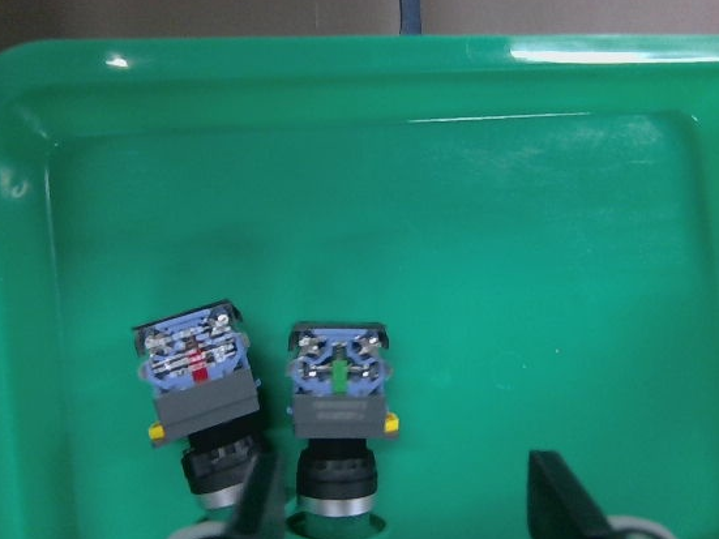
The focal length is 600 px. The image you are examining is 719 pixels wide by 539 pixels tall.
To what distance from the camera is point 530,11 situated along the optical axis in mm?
263

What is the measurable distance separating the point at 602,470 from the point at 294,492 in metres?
0.135

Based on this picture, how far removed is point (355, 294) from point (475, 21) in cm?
12.9

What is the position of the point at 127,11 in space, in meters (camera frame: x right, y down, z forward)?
(-0.089, -0.099, 0.229)

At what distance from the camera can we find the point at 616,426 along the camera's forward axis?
0.871 ft

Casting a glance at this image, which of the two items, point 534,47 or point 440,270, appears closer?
point 534,47

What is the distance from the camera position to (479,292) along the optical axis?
254 mm

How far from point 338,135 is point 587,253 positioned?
121mm

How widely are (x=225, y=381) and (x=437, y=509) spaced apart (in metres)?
0.109

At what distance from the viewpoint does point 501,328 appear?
0.838 ft

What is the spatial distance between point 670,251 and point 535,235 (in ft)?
0.219

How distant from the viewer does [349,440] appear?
0.694 ft

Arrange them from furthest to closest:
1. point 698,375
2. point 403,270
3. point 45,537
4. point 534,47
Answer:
point 698,375, point 403,270, point 534,47, point 45,537

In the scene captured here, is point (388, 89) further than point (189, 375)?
Yes

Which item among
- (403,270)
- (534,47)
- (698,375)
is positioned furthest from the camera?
(698,375)

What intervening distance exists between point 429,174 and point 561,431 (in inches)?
4.89

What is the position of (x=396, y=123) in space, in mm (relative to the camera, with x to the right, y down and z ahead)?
(15, -60, 247)

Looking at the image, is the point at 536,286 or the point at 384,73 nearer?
the point at 384,73

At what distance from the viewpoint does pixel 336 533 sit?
0.207 meters

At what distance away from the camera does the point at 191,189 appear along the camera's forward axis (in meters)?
0.230

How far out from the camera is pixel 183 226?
0.751 ft

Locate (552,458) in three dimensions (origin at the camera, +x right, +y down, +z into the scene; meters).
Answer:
(0.048, 0.047, 0.149)

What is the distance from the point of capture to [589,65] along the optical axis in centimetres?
22.9
